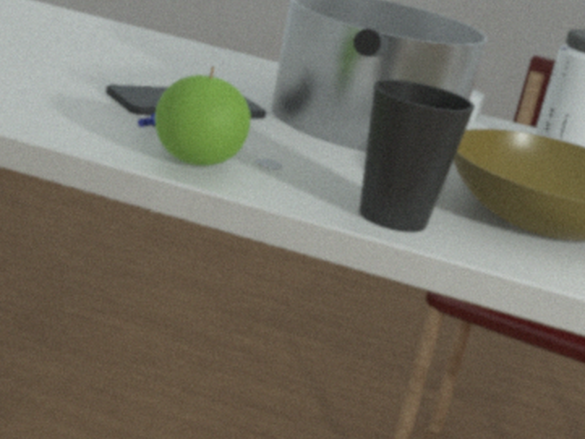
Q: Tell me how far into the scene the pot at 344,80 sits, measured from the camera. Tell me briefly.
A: Approximately 44.5 in.
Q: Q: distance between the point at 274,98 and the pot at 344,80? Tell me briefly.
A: Just about 4.2 in.
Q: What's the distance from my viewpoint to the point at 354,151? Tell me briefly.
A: About 45.0 in from the camera.
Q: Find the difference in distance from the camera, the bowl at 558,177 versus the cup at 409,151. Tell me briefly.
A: by 7.8 in
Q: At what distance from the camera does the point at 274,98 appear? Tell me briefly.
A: Maybe 47.7 in.
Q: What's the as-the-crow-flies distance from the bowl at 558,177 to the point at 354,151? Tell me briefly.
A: Somewhere around 7.5 in.
